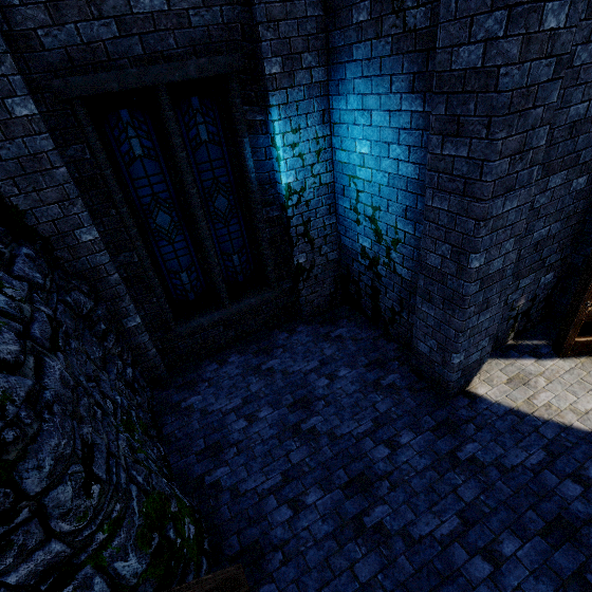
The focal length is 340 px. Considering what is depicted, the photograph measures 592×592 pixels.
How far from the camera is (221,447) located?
16.0ft

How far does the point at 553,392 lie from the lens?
16.2 ft

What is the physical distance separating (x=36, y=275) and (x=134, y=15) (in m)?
3.24

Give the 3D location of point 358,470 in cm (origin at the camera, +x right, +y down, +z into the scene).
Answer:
(81, 228, 434)

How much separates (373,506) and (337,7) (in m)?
6.40

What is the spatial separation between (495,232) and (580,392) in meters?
3.09

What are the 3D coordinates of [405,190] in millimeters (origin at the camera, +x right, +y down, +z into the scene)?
(1504, -1440, 4725)

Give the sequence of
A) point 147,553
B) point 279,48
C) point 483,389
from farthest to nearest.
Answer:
point 483,389
point 279,48
point 147,553

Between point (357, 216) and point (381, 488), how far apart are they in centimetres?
417

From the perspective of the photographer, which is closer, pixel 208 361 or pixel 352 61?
pixel 352 61

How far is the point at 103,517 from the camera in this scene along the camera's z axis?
2.60 m

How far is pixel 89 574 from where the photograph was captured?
8.20 feet

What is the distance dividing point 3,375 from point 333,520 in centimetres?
359

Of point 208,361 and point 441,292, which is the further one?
point 208,361

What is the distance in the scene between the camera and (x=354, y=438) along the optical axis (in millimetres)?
4730

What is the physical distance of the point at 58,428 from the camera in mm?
2342

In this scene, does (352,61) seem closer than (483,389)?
Yes

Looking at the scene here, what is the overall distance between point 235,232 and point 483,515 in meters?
5.43

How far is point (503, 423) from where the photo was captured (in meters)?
4.64

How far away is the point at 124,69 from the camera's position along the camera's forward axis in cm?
421

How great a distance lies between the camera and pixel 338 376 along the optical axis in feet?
18.8

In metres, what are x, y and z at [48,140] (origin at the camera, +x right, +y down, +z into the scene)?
(-2.88, -1.80, 3.94)

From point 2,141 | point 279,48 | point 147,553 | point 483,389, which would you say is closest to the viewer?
point 147,553
